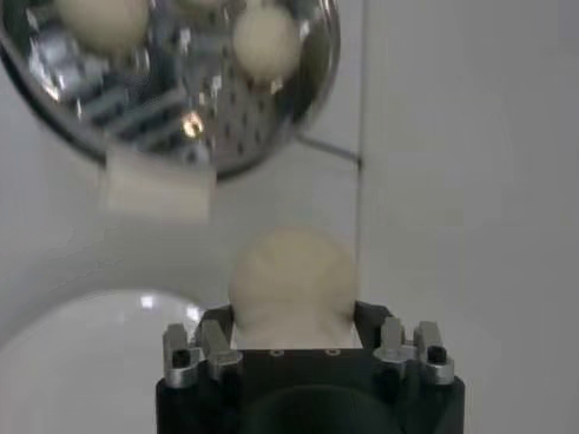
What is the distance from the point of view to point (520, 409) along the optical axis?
37.5cm

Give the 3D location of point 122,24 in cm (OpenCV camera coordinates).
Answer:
(-14.2, -16.4, 32.7)

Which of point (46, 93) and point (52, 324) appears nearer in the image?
point (46, 93)

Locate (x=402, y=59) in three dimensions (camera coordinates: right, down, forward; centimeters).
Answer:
(17.7, -24.6, 61.5)

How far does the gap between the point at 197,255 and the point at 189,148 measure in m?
0.18

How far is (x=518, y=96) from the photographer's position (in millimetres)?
439

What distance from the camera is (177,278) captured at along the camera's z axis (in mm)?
488

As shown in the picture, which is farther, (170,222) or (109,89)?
(170,222)

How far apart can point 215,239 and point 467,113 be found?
0.36 metres

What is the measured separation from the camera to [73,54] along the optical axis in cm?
33.6

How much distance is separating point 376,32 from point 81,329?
64.3 centimetres

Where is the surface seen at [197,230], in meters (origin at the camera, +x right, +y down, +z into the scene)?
(-0.121, 0.018, 0.509)

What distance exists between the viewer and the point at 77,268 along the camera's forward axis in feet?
1.44

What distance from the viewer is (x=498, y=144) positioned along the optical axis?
449 millimetres

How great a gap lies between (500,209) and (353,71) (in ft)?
1.18

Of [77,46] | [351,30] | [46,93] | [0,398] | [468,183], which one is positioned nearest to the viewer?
[46,93]

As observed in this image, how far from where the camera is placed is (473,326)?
435 millimetres

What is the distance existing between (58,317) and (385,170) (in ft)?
1.58

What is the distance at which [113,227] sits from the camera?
0.46 m

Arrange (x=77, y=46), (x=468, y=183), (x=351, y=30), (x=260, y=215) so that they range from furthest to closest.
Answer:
(x=351, y=30)
(x=260, y=215)
(x=468, y=183)
(x=77, y=46)

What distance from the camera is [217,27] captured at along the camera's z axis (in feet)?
1.32

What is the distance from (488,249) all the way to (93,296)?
1.449 ft

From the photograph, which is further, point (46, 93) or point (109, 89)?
point (109, 89)
